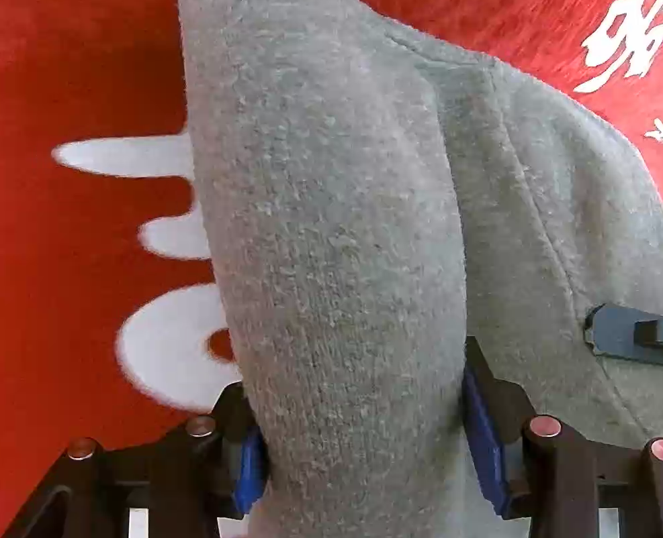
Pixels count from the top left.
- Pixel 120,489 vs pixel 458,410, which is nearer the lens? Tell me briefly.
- Pixel 120,489 is nearer the lens.
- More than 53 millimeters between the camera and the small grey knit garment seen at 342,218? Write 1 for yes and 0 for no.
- 1
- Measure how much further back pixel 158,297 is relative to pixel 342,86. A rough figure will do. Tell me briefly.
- Estimated 121 millimeters.
